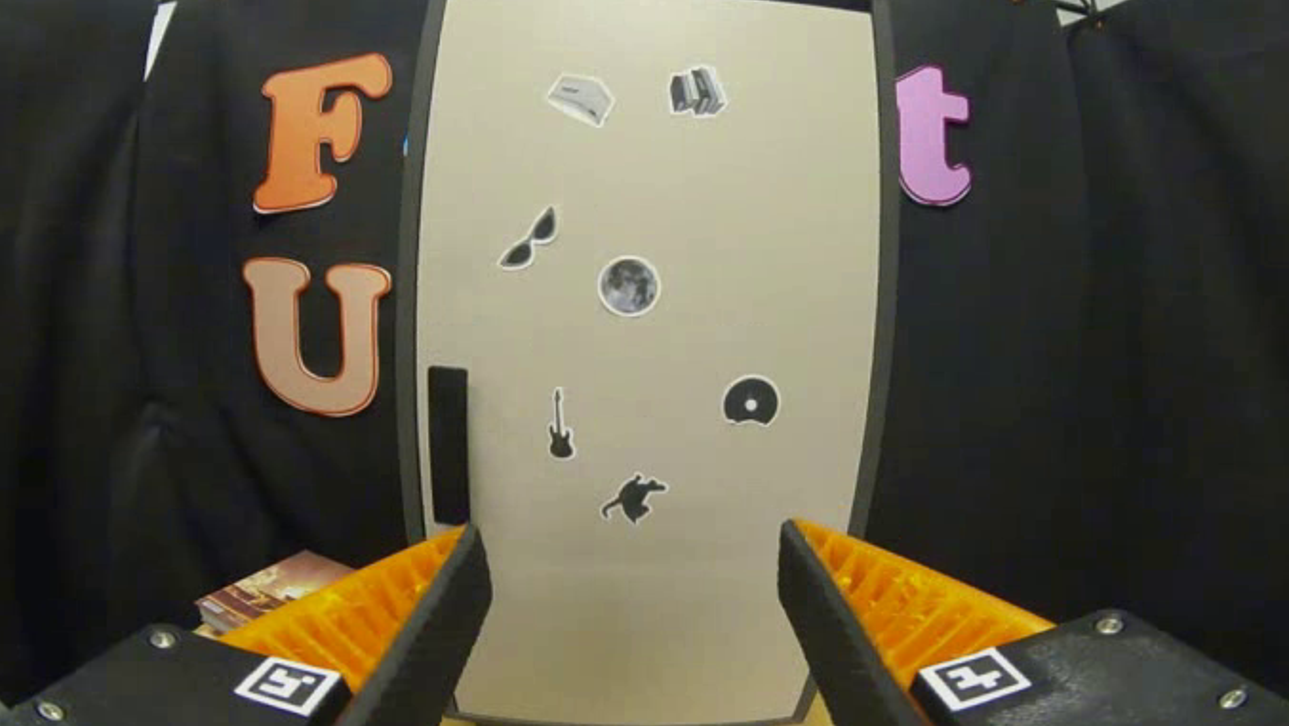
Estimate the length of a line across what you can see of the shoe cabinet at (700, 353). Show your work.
Real size: about 35.7 cm
Endpoints: (411, 338), (889, 363)
Size in the image = sqrt((889 - 411)^2 + (363 - 338)^2) = 479 px
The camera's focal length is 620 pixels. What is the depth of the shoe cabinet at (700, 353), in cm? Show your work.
Depth = focal length * real size / size in the image = 620 * 35.7 / 479 = 46.2 cm
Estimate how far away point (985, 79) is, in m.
0.959
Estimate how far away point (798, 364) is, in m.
0.441
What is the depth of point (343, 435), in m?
0.928
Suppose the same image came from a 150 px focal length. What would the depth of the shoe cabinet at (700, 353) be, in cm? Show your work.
Depth = focal length * real size / size in the image = 150 * 35.7 / 479 = 11.2 cm
